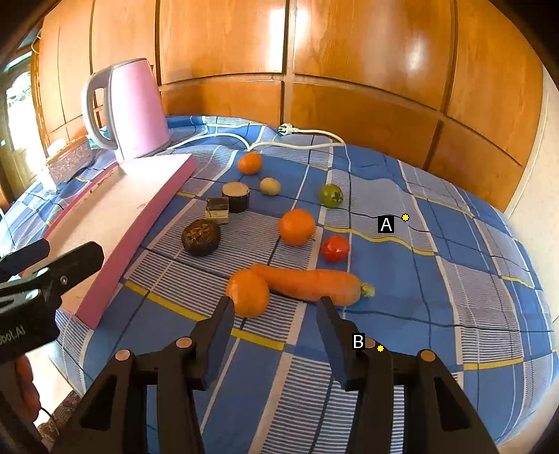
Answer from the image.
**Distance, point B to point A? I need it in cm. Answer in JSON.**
{"estimate_cm": 27.3}

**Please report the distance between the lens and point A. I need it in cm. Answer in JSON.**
{"estimate_cm": 27.9}

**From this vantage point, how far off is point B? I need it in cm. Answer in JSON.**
{"estimate_cm": 6.9}

